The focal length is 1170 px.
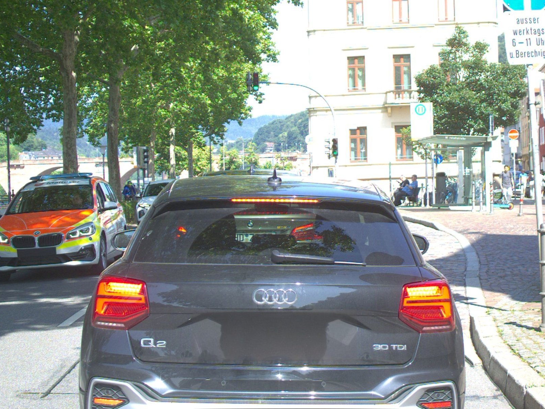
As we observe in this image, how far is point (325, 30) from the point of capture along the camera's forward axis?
69.1m

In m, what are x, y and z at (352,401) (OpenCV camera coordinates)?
(0.33, 0.81, 4.85)

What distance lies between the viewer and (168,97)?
72.5 meters

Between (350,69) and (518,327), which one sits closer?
(518,327)

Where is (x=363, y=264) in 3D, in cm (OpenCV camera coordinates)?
(42, 27, 536)

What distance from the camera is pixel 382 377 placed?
4905mm

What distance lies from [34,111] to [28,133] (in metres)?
1.26

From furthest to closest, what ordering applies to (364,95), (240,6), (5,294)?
(364,95) → (240,6) → (5,294)

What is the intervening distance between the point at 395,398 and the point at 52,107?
46.1 m

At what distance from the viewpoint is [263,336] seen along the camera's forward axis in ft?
16.2

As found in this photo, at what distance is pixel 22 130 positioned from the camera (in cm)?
4891

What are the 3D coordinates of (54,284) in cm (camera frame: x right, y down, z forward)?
(-326, 118, 1752)

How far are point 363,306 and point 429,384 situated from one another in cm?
48

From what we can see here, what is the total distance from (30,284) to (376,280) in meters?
13.4

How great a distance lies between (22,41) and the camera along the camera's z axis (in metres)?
36.3

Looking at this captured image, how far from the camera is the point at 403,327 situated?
4903 millimetres

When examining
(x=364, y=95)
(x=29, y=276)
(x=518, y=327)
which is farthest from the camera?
(x=364, y=95)

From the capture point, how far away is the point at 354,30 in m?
68.8

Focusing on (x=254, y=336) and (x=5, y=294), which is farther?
(x=5, y=294)

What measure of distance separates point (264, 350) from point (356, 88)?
6457 cm

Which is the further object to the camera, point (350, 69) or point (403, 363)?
point (350, 69)

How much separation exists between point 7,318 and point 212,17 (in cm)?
2985

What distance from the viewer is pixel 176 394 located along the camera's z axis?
484cm
